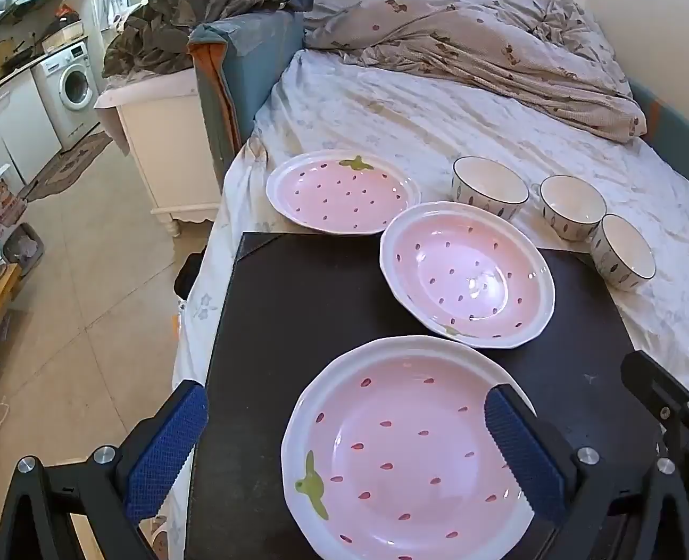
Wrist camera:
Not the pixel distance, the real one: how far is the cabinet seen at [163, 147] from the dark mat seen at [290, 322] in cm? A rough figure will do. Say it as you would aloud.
seventy-five centimetres
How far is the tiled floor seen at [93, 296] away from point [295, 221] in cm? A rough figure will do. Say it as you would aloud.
ninety-five centimetres
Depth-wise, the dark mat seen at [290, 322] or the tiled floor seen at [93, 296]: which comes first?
the dark mat
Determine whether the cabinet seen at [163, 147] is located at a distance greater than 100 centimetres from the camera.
no
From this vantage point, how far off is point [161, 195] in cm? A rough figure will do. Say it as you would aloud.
eighty-nine centimetres
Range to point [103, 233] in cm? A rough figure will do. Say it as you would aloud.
one hundred seven centimetres
